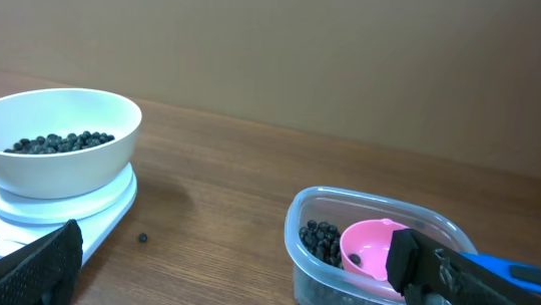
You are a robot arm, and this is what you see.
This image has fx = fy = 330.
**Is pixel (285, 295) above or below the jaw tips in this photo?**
below

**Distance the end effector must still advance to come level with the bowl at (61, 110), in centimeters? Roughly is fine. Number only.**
31

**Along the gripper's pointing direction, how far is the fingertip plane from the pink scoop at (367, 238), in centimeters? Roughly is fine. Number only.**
15

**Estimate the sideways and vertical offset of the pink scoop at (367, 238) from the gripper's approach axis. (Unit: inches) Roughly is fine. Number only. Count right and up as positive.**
5, -6

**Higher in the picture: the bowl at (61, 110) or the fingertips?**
the bowl at (61, 110)

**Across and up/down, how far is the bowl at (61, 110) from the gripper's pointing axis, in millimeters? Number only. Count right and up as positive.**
-229, -84

